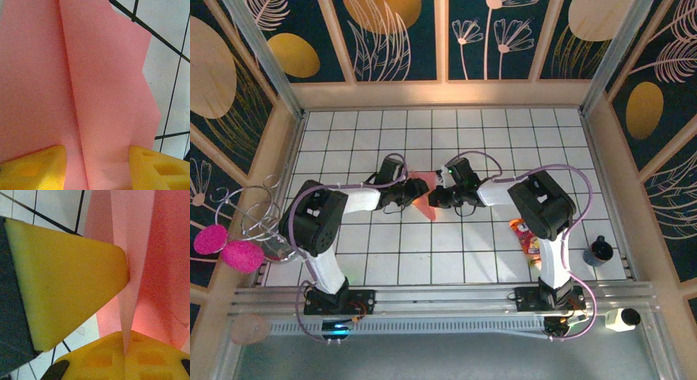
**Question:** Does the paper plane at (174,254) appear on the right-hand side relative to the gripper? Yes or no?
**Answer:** yes

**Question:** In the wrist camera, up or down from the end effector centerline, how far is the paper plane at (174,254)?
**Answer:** up 4.4 cm

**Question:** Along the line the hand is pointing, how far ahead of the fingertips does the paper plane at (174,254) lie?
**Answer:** around 1.0 cm

